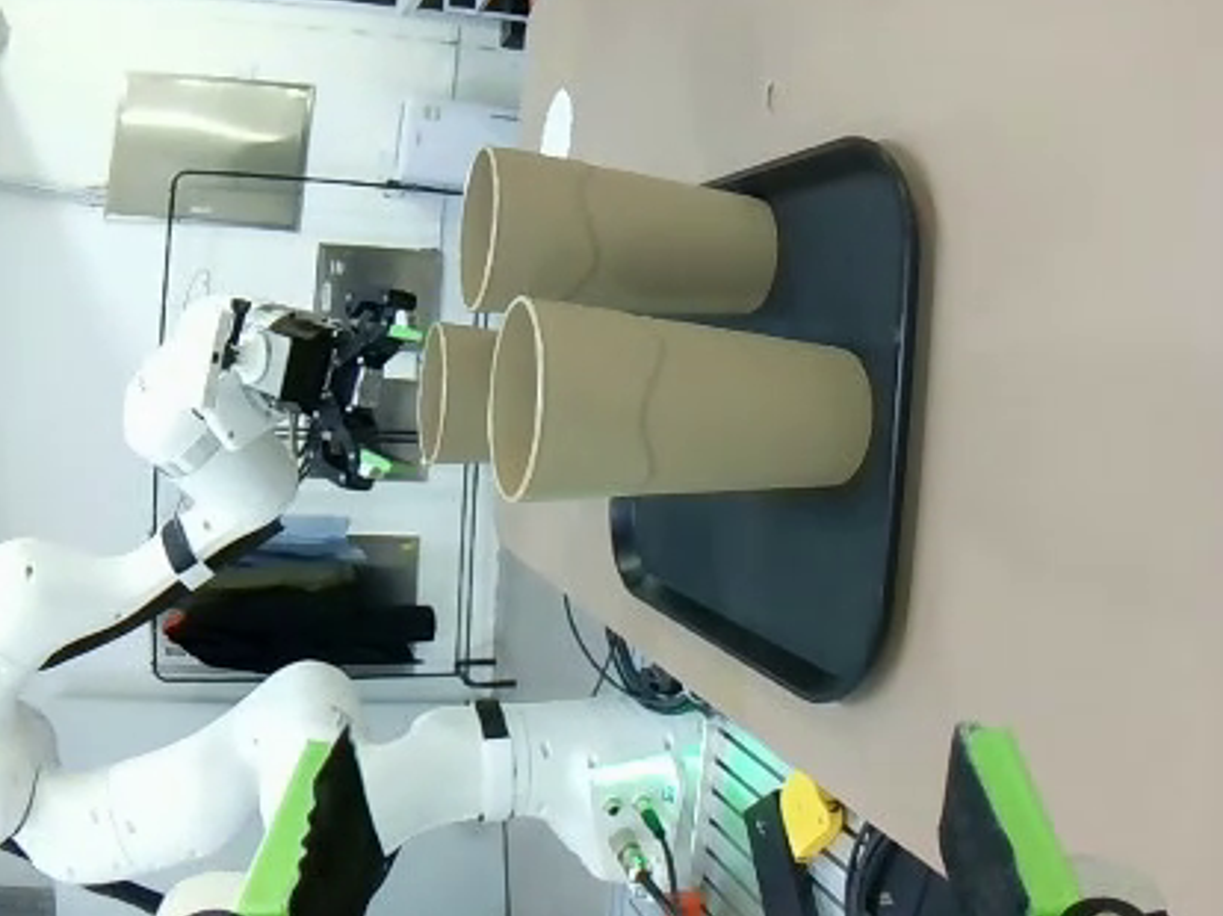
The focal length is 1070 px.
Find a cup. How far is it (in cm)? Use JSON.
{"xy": [574, 231], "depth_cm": 51.1}
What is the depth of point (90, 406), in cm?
385.8
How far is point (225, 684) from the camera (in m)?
4.06
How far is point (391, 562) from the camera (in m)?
4.07
